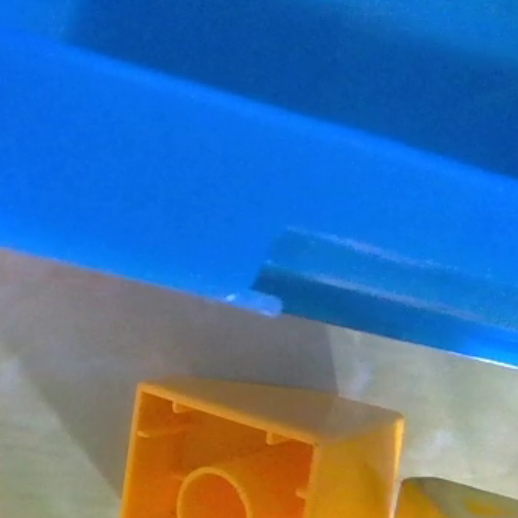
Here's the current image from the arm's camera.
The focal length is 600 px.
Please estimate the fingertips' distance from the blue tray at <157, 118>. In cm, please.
6.7
